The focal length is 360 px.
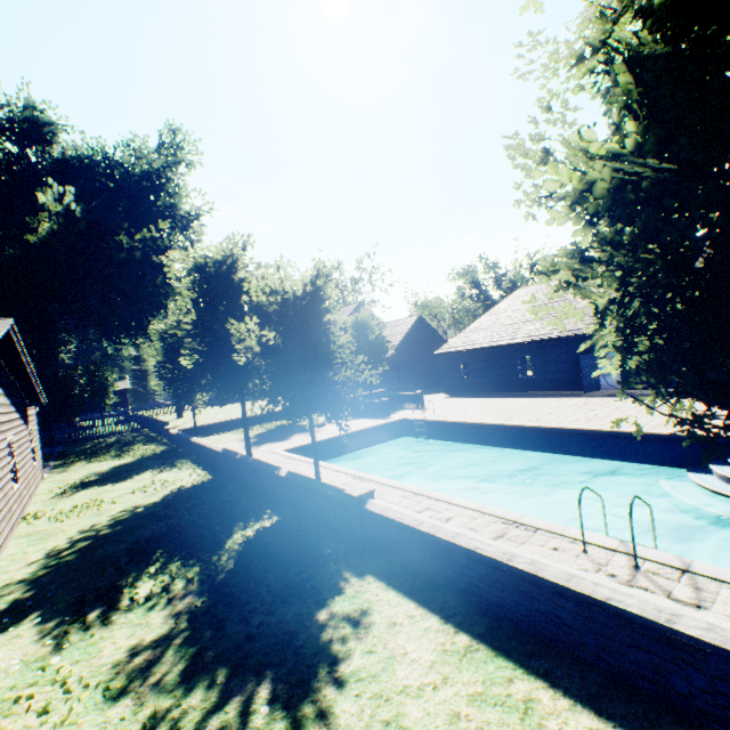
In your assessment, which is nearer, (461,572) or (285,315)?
(461,572)

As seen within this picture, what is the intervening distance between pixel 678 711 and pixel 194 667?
4.98 m

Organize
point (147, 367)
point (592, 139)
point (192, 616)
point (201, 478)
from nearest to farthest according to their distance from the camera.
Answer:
point (592, 139), point (192, 616), point (201, 478), point (147, 367)

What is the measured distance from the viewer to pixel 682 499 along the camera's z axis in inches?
370

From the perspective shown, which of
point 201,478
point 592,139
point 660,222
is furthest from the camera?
point 201,478

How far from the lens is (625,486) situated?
1184 cm

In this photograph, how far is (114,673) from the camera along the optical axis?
447cm

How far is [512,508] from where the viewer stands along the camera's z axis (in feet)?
38.6

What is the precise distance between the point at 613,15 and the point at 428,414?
18254 millimetres

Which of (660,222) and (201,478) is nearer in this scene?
(660,222)

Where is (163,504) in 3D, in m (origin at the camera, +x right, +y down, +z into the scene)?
(-5.88, 4.08, 10.66)

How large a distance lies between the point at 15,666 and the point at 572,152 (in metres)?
9.41

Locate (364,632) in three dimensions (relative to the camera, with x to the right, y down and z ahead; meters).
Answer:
(-0.01, 3.38, 4.61)

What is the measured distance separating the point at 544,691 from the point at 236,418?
24164 mm

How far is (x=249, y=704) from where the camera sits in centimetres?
381

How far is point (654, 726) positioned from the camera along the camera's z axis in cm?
310

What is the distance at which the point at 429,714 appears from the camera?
345 centimetres

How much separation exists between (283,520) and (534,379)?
21.2 meters

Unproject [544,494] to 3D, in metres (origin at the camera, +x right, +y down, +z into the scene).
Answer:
(6.12, 4.41, 12.44)

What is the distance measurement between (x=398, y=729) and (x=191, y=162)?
55.7 meters

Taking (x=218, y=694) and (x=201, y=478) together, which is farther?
(x=201, y=478)

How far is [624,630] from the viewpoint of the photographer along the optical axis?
137 inches

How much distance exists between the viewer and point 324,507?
7.91 meters
